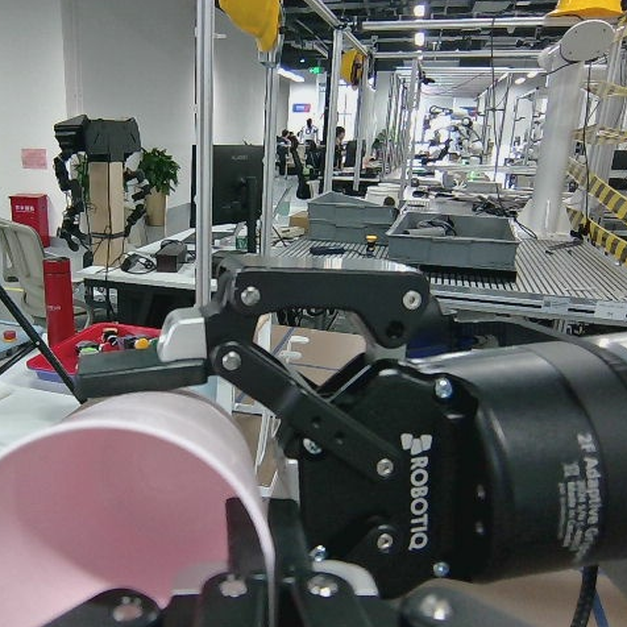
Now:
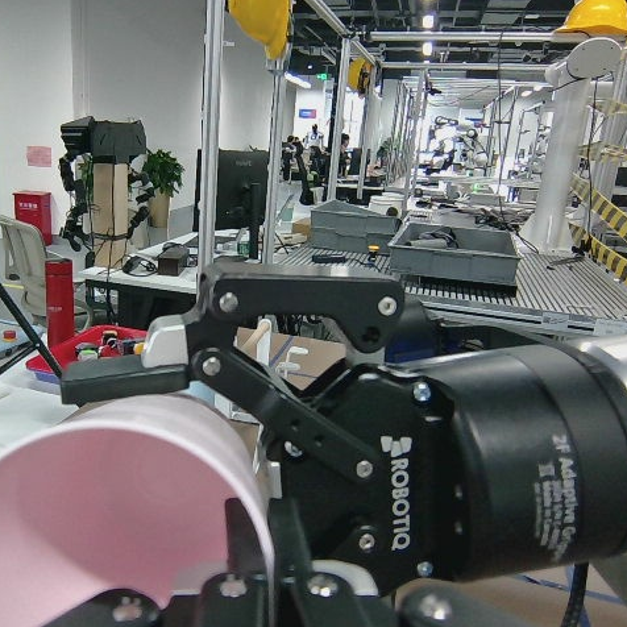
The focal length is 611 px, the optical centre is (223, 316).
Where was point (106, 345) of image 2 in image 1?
[106, 343]
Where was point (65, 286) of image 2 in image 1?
[64, 285]
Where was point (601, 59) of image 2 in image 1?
[594, 42]
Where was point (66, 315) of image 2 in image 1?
[66, 314]
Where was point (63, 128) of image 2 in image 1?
[57, 127]
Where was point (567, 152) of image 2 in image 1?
[562, 136]
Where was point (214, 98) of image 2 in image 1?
[206, 91]
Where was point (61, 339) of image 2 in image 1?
[61, 337]
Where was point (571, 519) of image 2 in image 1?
moved
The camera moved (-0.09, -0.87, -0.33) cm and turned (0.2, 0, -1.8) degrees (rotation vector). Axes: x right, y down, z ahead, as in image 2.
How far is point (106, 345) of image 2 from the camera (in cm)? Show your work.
Same point in image 1: (106, 343)
Lens distortion: small
With the camera's turn undone = (106, 343) rotated by (-0.2, 0, 1.8) degrees = (105, 341)
Disparity in y = 341 - 345 = -4 px, too small to triangulate
Depth by eye ≈ 143.3 cm
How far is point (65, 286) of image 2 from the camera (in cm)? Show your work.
Same point in image 1: (64, 285)
Lens distortion: small
With the camera's turn undone = (64, 285) rotated by (-0.2, 0, 1.8) degrees = (65, 282)
Disparity in y = 282 - 286 = -4 px, too small to triangulate
Depth by eye ≈ 143.3 cm
